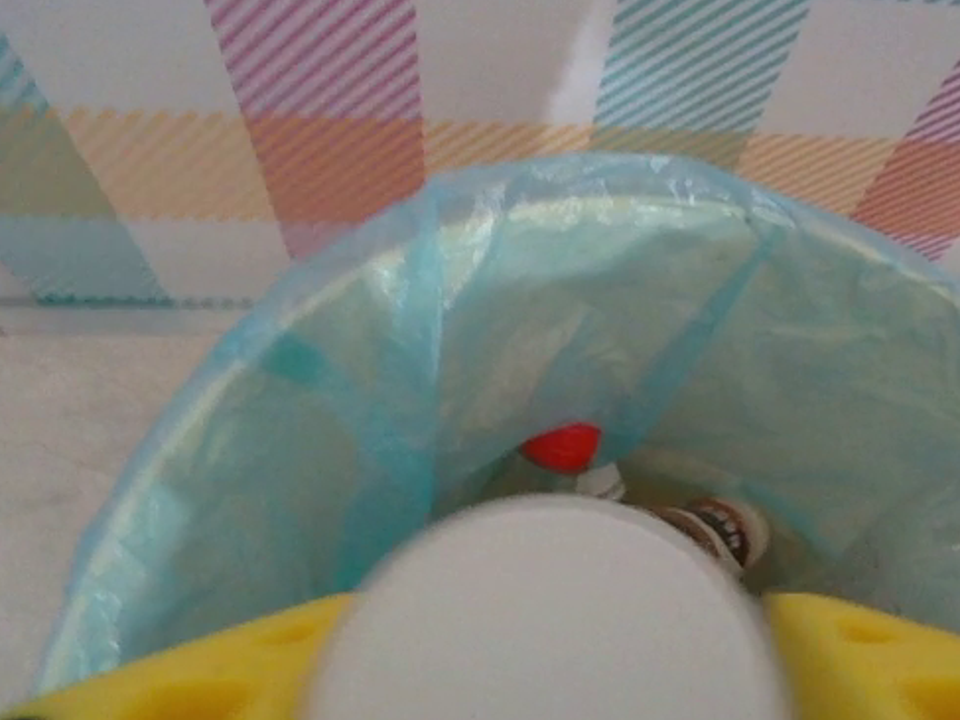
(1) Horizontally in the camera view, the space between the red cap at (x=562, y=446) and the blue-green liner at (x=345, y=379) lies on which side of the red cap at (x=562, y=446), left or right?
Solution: Left
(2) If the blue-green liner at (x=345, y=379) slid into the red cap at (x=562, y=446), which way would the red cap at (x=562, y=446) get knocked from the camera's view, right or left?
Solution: Right
